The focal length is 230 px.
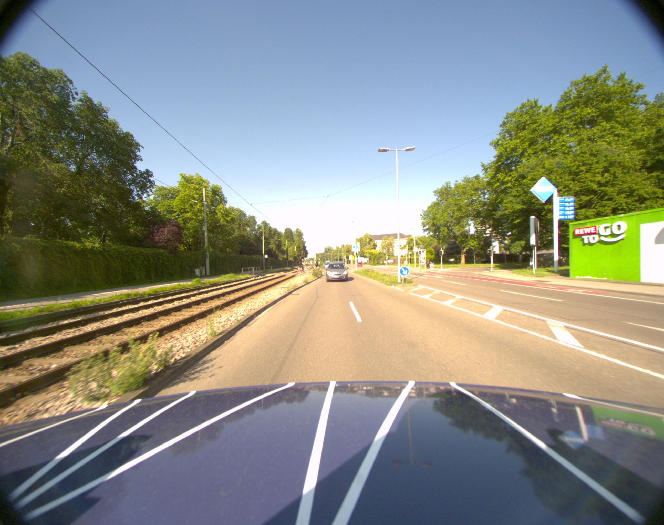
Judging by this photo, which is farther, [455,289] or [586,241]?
[586,241]

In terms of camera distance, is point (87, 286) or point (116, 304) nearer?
point (116, 304)

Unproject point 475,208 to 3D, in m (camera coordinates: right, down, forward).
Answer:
(32.53, -13.07, 53.44)

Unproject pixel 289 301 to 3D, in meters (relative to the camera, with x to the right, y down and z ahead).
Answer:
(-1.90, 1.60, 10.16)

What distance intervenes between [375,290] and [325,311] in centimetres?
557

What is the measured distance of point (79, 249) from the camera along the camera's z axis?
44.5 ft

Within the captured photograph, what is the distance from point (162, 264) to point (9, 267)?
32.6 feet

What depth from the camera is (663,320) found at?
6069 millimetres

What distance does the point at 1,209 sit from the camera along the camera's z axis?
1704 cm

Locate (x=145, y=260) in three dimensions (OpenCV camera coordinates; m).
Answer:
(-14.91, -0.40, 18.47)

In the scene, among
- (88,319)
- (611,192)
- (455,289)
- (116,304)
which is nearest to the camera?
(88,319)

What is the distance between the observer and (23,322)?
23.1ft

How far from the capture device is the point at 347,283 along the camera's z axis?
56.6 feet

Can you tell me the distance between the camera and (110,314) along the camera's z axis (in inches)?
348

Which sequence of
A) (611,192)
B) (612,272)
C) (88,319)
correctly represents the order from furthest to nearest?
(611,192)
(612,272)
(88,319)

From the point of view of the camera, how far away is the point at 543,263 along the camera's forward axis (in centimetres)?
3009

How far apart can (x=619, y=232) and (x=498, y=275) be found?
8.56m

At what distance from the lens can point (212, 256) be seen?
1160 inches

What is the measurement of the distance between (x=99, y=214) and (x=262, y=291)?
60.5ft

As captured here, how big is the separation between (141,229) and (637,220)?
36.1m

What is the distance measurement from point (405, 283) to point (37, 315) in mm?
16002

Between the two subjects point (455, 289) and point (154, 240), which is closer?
point (455, 289)

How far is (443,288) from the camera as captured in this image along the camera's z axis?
514 inches
